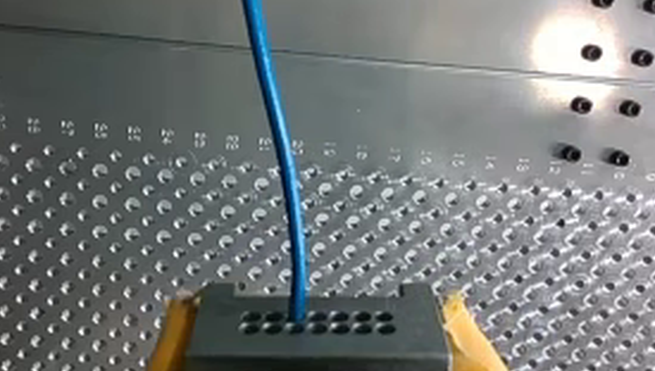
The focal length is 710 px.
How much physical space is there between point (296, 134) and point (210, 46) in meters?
0.072

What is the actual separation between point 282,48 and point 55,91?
0.137 meters

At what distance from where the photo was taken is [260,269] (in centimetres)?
46.1

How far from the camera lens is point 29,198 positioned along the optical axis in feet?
1.451

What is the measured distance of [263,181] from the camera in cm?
44.6

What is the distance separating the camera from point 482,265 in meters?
0.465

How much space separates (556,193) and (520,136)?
44mm

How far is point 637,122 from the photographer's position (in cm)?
44.4

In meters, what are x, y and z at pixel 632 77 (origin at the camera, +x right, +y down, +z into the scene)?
(0.180, -0.064, 0.437)

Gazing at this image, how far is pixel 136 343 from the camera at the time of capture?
470 mm

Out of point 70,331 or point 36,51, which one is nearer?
point 36,51

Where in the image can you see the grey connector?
[320, 338]

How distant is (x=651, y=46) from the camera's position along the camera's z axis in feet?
1.421

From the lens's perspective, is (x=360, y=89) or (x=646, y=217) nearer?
(x=360, y=89)

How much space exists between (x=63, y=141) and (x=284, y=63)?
14.3 cm

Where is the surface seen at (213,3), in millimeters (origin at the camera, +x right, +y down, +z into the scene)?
(-66, -104, 417)

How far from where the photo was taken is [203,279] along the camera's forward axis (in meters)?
0.461
